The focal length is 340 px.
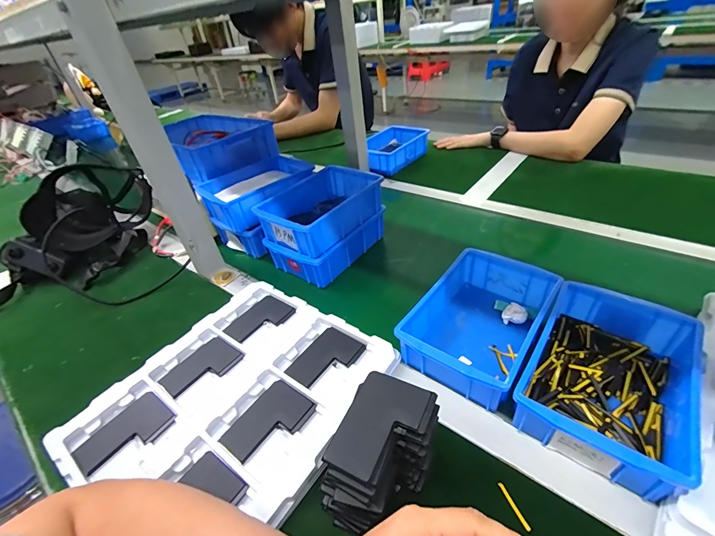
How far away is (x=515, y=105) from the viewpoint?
3.569ft

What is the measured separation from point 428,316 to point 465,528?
26.7 cm

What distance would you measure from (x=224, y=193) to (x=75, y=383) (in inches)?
15.62

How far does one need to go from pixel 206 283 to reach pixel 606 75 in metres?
1.05

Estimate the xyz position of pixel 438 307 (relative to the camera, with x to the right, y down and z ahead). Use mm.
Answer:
(115, 55, 475)

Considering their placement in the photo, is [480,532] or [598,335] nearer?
[480,532]

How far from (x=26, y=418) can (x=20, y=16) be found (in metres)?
0.70

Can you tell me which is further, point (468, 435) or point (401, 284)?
point (401, 284)

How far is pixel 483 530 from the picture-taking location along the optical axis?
0.21m

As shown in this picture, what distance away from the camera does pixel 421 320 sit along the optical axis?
0.44 meters

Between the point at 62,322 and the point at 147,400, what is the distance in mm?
301

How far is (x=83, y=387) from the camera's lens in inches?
17.61

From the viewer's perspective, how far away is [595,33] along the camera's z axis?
0.86 meters

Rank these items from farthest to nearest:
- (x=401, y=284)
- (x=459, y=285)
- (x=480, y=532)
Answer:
(x=401, y=284), (x=459, y=285), (x=480, y=532)

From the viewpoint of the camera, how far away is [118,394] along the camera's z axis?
41.7 cm

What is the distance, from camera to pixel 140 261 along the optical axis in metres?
0.68

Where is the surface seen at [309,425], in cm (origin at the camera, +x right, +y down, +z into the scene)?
(-5.3, 17.4, 37.0)

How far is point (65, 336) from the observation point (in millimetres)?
547

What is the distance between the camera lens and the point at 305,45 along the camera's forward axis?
3.791ft

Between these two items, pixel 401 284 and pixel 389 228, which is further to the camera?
pixel 389 228

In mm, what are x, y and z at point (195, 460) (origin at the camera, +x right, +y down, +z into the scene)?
(-169, 202, 352)

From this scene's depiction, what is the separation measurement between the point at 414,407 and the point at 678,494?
0.22m

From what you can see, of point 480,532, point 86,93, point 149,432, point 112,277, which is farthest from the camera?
point 86,93
